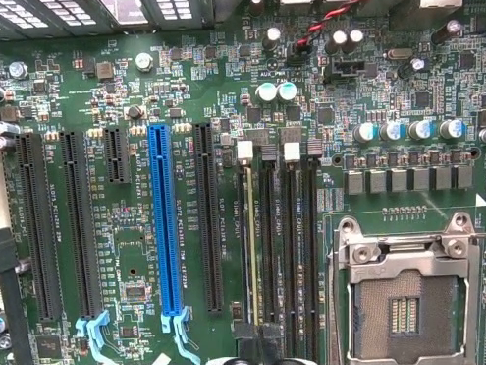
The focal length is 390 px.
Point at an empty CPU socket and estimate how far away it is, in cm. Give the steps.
Pixel: (405, 311)
Edges: (357, 316), (450, 317)
Span in the image = √((450 − 357)² + (317 − 316)²) = 93 px
True span ≈ 4.8 cm
Depth = focal length × true span / span in the image = 390 × 4.8 / 93 = 20.1 cm
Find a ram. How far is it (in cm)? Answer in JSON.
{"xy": [252, 248], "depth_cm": 18.9}
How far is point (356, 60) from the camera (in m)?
0.167
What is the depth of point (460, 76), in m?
0.181
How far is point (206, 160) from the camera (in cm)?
18.0
